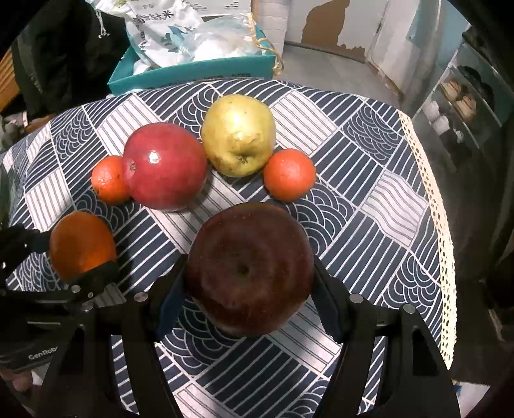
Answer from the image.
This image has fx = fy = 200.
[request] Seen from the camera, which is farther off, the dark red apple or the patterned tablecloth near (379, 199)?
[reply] the patterned tablecloth
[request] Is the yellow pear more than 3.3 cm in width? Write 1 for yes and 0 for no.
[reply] 1
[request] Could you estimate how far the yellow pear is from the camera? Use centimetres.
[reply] about 13.2 cm
